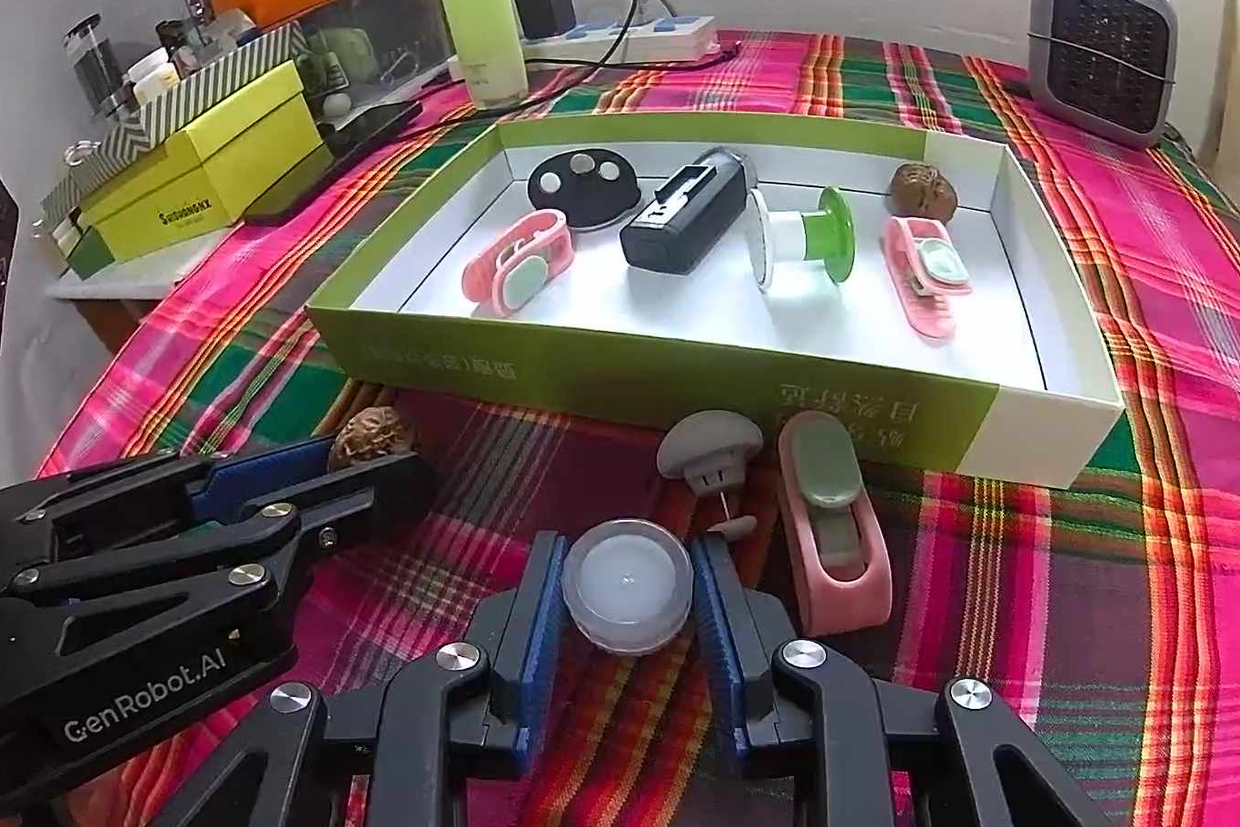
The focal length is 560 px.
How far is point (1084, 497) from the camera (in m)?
0.114
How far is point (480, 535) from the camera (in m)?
0.144
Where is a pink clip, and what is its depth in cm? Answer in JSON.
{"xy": [837, 526], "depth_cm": 10.9}
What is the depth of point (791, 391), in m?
0.124
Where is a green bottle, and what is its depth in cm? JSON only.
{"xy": [481, 18], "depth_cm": 32.1}
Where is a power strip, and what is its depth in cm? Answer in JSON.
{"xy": [636, 41], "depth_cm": 38.4}
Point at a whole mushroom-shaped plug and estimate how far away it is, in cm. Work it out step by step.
Location: (709, 459)
Edges: (658, 469), (745, 477)
Span in pixels = sqrt((745 - 658)^2 + (477 - 469)^2) = 87 px
True span ≈ 2.1 cm
Depth = focal length * true span / span in pixels = 560 * 2.1 / 87 = 13.5 cm
